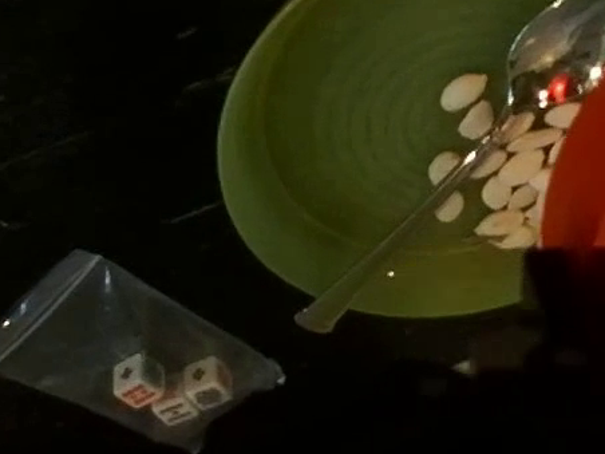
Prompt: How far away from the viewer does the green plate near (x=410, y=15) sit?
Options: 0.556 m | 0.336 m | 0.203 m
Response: 0.336 m

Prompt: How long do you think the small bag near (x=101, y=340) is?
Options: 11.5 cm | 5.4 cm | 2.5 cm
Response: 11.5 cm

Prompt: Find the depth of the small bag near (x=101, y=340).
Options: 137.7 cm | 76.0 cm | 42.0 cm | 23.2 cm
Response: 42.0 cm

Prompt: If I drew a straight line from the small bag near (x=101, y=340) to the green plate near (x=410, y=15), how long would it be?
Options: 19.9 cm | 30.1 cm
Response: 19.9 cm

